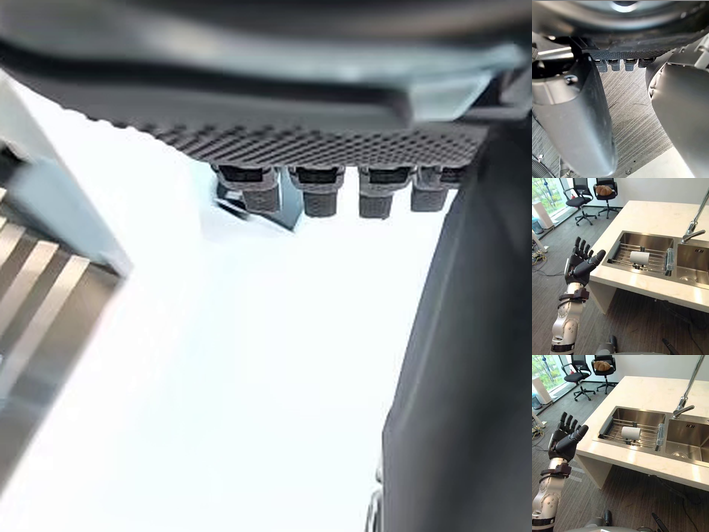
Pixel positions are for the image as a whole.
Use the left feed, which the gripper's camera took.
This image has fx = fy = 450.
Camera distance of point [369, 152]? approx. 0.08 m
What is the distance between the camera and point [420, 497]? approx. 0.06 m
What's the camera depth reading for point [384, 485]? approx. 0.07 m
